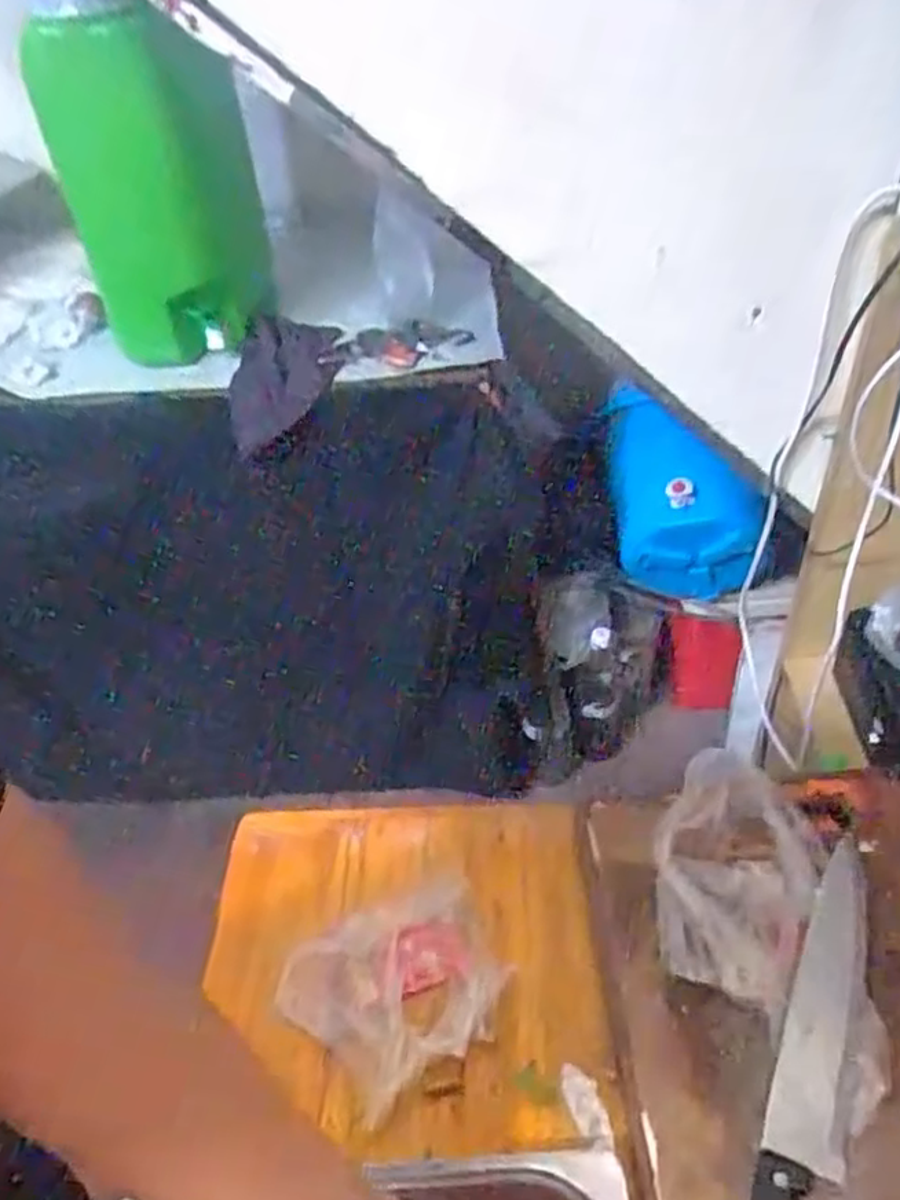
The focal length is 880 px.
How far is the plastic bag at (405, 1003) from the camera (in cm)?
57.8
